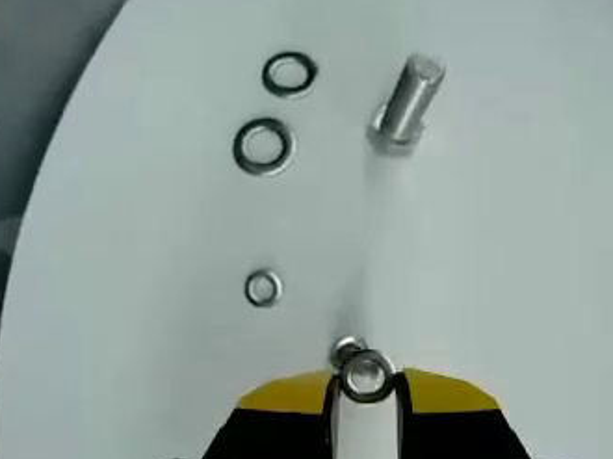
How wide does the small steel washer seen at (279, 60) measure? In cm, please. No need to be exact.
3
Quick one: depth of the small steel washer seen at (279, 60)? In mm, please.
238
